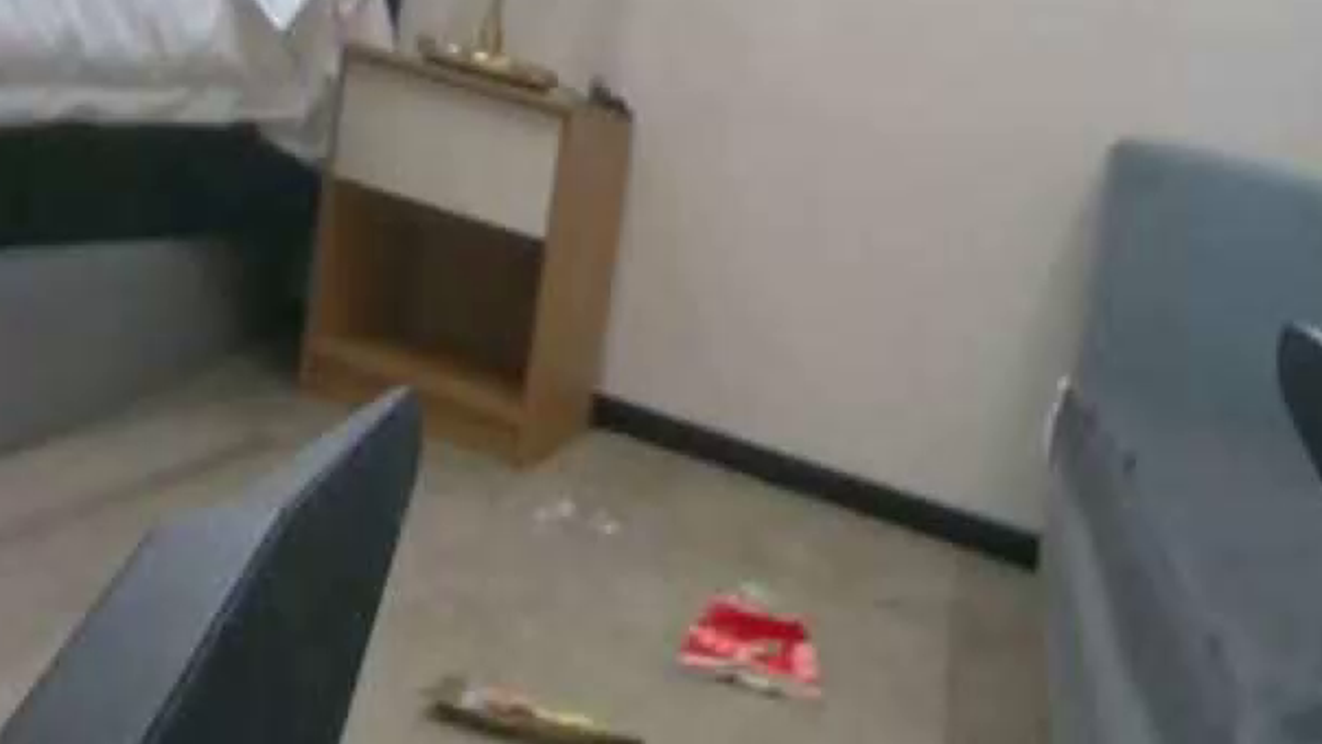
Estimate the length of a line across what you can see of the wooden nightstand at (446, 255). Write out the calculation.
Real span ≈ 47.9 cm
Edge pixels: (319, 234), (610, 284)
Apparent span = √((610 - 319)² + (284 - 234)²) = 295 px
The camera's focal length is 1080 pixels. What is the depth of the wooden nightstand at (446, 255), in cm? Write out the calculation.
Depth = focal length × real span / apparent span = 1080 × 47.9 / 295 = 175.4 cm
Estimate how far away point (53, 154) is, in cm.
127.5
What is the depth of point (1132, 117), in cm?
180.1
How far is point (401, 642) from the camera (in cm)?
111.3
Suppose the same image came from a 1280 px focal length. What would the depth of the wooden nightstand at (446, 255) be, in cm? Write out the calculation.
Depth = focal length × real span / apparent span = 1280 × 47.9 / 295 = 207.8 cm
